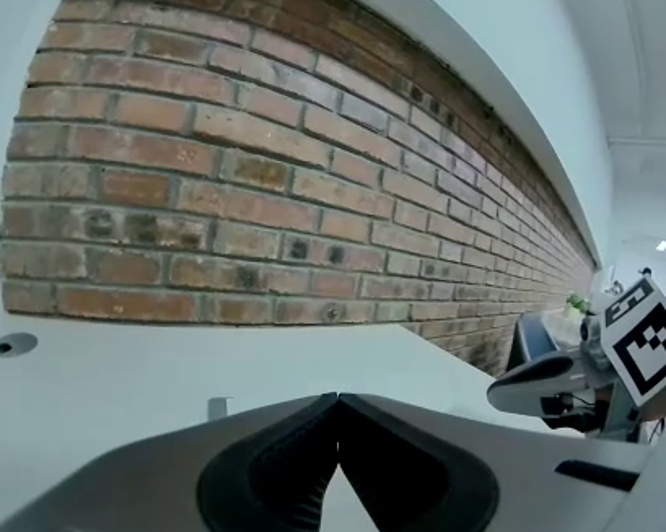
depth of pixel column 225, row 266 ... 38.4 cm
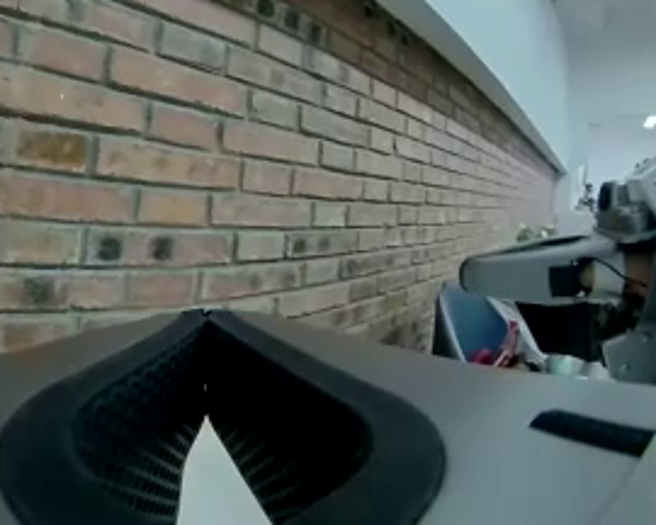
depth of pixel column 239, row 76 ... 50.8 cm
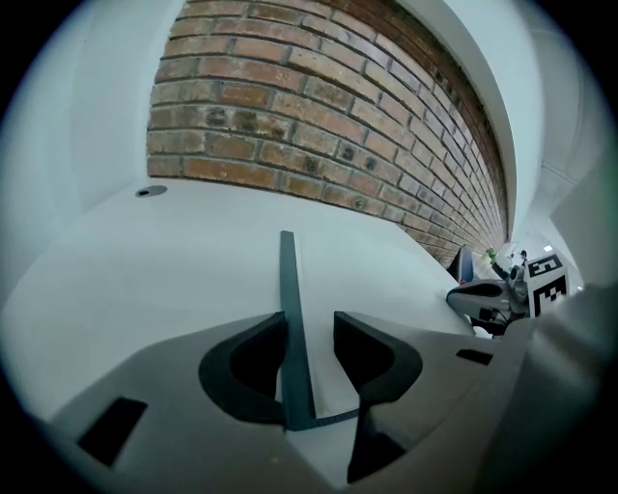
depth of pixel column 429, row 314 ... 15.8 cm
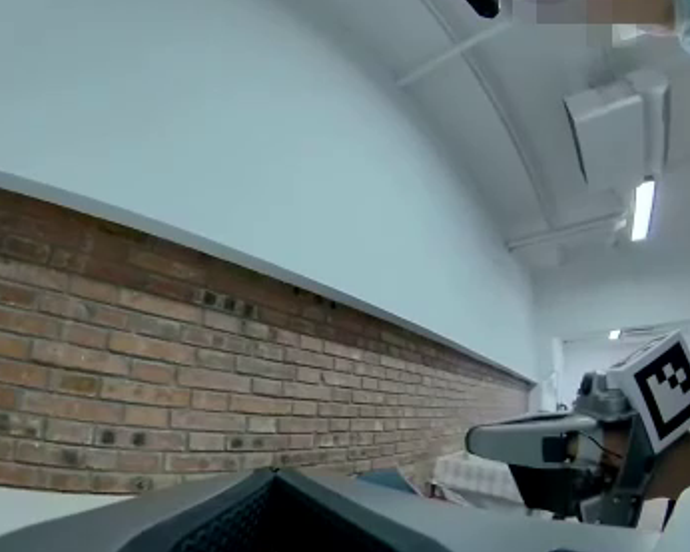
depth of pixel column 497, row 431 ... 22.4 cm
